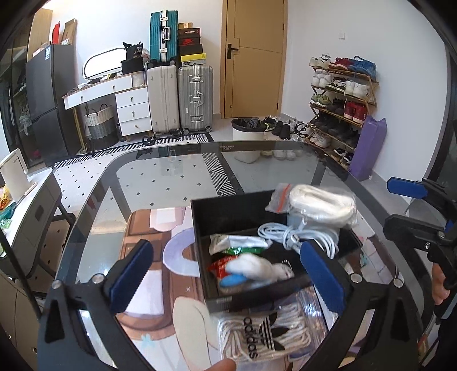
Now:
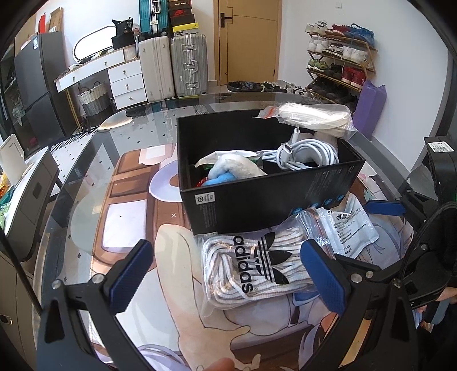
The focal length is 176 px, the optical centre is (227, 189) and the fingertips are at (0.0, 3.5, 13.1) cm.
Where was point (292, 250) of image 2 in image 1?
[290, 325]
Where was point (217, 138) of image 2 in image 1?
[229, 215]
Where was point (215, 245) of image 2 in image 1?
[228, 324]
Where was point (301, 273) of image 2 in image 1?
[295, 342]
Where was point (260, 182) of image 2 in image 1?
[271, 286]
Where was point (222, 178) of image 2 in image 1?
[236, 278]
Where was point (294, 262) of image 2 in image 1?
[291, 334]
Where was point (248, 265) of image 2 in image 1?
[254, 339]
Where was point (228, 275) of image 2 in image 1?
[239, 347]
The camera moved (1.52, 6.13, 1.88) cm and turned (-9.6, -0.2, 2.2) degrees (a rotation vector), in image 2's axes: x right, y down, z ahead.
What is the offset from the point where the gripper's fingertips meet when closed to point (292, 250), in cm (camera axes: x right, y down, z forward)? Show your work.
Same point in image 1: (290, 325)
Lens distortion: too large to triangulate
Depth ≈ 13.1 cm
Right of the camera ≈ 5.3 cm
Down from the camera ≈ 4.9 cm
Offset = (right, down, depth) − fingertips = (5.3, 4.9, 13.1) − (0.0, 3.5, 13.1) = (5.3, 1.4, 0.0) cm
Between the fingers? no
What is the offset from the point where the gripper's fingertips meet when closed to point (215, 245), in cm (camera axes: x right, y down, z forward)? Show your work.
Same point in image 1: (228, 324)
Lens distortion: too large to triangulate
Depth ≈ 13.1 cm
Right of the camera ≈ -1.0 cm
Down from the camera ≈ 4.3 cm
Offset = (right, down, depth) − fingertips = (-1.0, 4.3, 13.1) − (0.0, 3.5, 13.1) = (-1.0, 0.8, 0.0) cm
Between the fingers? yes
